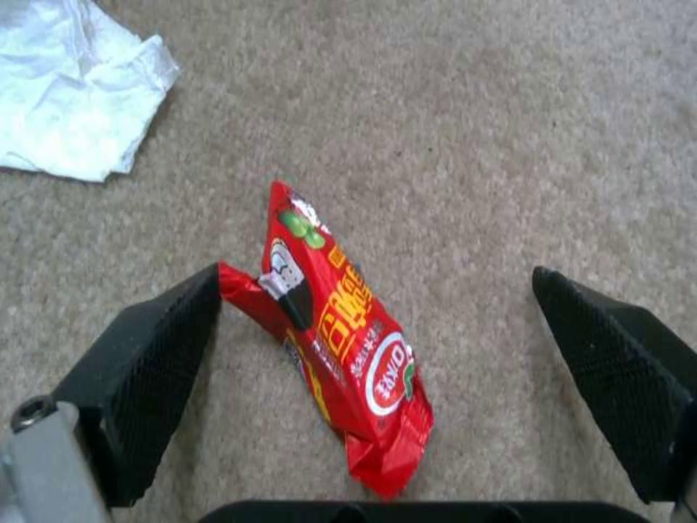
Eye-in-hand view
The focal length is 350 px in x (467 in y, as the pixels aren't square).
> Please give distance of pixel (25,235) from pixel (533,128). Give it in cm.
approx. 20.7 cm
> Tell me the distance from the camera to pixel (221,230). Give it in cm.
approx. 13.3 cm
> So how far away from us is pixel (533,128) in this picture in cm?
approx. 16.2 cm
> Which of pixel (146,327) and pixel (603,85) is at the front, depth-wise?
pixel (146,327)
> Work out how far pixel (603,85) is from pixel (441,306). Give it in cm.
approx. 12.9 cm
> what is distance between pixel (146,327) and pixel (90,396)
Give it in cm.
approx. 1.8 cm
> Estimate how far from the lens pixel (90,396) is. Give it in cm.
approx. 6.8 cm
